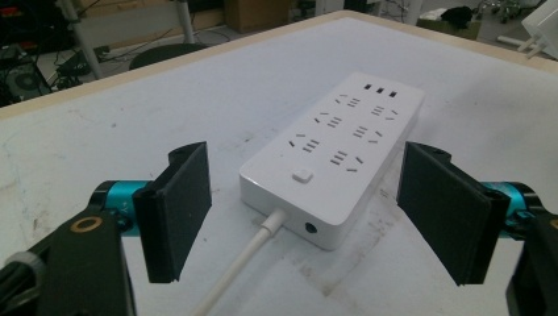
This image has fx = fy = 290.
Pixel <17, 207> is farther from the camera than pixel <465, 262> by 14.5 cm.
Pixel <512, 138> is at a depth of 30.0 cm.
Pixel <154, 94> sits 36.1 cm from the camera.
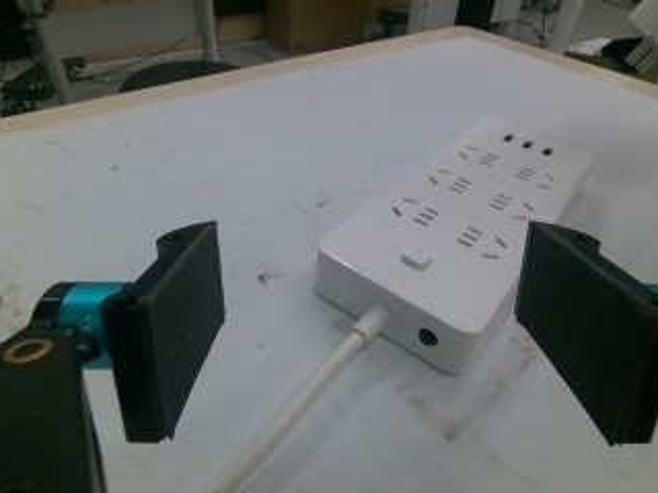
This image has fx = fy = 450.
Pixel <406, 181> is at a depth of 26.4 cm.
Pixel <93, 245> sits 24.7 cm from the camera.
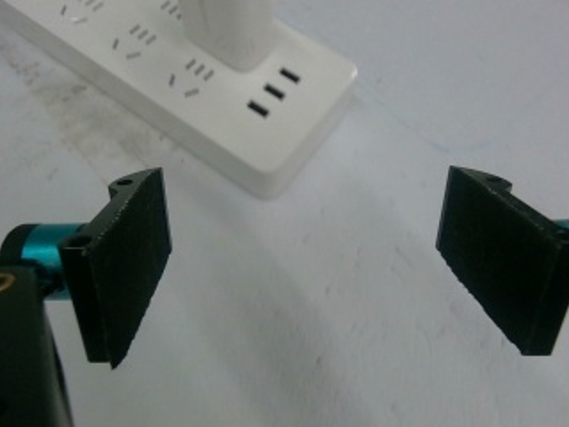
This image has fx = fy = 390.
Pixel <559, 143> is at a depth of 23.6 cm.
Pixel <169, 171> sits 21.4 cm from the camera.
